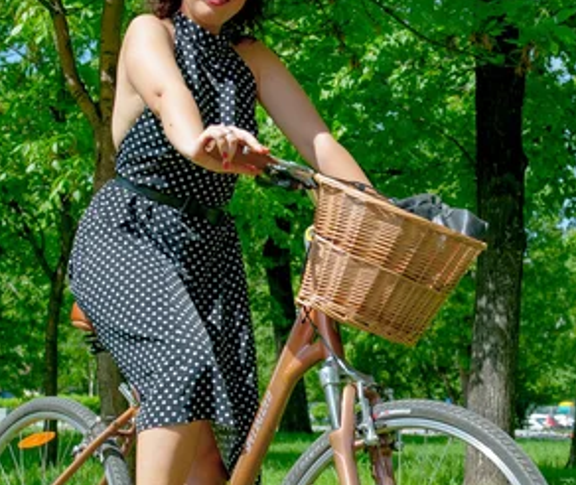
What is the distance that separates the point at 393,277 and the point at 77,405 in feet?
4.55

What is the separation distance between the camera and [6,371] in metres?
23.9

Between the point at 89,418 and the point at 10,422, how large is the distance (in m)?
0.44

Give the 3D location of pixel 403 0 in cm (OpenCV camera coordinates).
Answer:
(71, -149, 752)

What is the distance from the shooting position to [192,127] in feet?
9.19

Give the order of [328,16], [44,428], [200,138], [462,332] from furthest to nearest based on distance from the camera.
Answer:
[462,332] > [328,16] > [44,428] > [200,138]

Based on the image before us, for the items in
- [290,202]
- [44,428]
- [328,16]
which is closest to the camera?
[44,428]

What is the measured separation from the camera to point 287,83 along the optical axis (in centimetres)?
336

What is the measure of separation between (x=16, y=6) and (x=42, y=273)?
9497 millimetres

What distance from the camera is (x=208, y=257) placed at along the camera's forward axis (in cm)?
329

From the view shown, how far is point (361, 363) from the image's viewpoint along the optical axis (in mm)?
27400

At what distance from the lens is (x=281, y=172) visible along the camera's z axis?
9.37ft

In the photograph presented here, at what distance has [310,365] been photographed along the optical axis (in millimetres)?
2922

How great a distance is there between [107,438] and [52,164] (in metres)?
7.85

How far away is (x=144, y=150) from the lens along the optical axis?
10.7ft

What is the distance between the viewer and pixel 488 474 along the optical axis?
8.43 ft

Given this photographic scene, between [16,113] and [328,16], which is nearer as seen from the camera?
[328,16]

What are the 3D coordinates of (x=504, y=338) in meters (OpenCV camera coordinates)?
(1.65, 0.73, 9.14)

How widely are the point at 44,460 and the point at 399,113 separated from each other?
9.15 m

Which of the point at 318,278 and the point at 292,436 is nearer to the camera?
the point at 318,278

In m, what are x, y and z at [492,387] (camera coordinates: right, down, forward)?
(1.55, 1.10, 9.09)

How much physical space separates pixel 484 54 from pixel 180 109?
16.9 ft

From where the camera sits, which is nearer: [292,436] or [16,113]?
[16,113]
